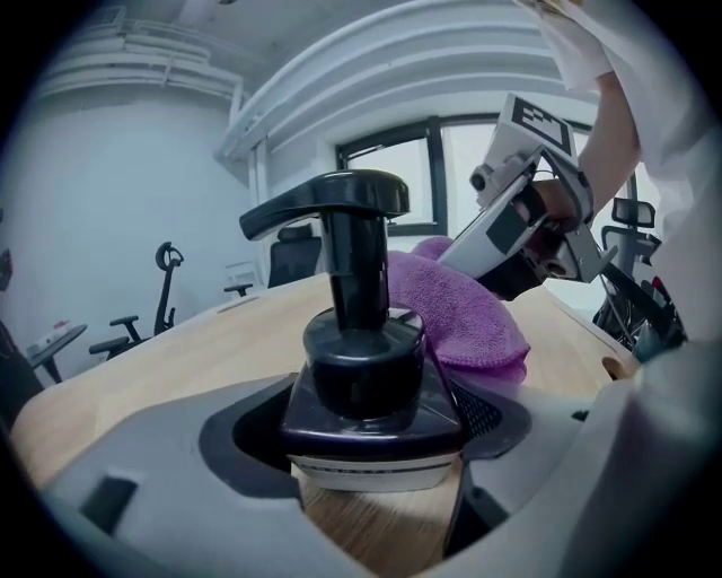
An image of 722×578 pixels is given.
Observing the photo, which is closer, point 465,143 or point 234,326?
point 234,326

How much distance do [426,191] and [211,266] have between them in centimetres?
215.6

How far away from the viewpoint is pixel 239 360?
0.168 meters

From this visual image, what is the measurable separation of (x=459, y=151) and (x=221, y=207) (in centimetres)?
229.9

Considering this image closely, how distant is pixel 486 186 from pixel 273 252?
162.6 cm

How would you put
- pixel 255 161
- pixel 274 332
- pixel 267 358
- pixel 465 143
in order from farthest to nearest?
pixel 255 161
pixel 465 143
pixel 274 332
pixel 267 358

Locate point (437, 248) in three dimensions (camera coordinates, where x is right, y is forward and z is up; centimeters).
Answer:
(5.3, 12.4, 3.1)

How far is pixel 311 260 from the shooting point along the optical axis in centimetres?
136.8

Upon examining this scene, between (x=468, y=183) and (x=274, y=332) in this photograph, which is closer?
(x=274, y=332)

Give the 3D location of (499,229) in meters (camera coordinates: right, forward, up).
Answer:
(0.086, 0.092, 0.039)

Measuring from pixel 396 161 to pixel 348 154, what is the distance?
49.0 centimetres

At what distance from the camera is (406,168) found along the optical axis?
4.056 feet

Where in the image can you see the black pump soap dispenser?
(359, 374)

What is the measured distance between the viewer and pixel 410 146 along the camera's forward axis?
3.768ft

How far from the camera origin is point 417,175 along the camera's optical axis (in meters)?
1.218

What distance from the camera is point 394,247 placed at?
1488mm

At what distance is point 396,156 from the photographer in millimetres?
1232

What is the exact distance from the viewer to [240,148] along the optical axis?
122.7 cm
